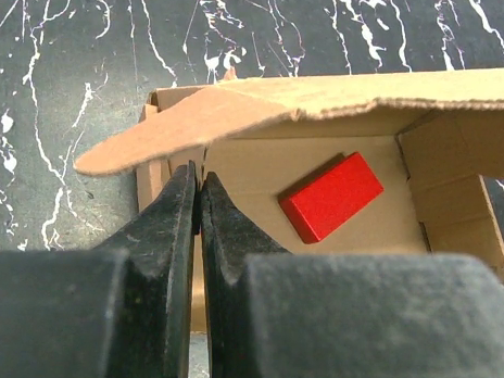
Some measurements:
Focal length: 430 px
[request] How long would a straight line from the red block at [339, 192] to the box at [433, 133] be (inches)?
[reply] The Euclidean distance from the red block at [339, 192] to the box at [433, 133] measures 2.8 inches.
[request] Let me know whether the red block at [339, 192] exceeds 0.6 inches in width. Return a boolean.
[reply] True
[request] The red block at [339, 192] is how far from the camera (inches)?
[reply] The depth at the red block at [339, 192] is 9.7 inches.
